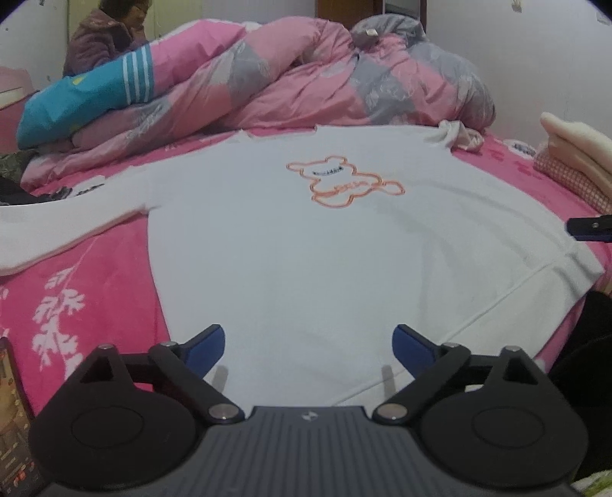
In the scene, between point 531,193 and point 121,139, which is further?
point 121,139

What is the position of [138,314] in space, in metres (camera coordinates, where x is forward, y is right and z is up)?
(0.194, -0.132, -0.040)

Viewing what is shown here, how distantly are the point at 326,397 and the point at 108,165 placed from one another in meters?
0.661

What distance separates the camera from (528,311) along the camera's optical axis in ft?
0.628

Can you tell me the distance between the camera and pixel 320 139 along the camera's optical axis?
53.0 centimetres

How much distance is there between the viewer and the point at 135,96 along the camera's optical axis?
0.498 meters

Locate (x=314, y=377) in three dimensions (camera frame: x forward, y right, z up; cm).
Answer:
(16.2, 0.4, -6.8)

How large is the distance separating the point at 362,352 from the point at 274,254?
120 mm

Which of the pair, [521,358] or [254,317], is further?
[254,317]

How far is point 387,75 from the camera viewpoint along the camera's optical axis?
62.1 centimetres

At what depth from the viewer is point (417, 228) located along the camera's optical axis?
286mm

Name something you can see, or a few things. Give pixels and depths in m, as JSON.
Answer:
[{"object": "pink bed", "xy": [77, 275], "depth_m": 0.228}]

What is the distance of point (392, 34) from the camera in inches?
27.61

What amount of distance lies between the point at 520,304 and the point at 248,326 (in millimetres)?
227

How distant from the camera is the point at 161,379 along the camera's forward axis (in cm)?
7.5

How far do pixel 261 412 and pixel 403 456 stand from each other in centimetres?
3.4

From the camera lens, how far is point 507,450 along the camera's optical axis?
0.038 m

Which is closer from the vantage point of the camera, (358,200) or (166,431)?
(166,431)
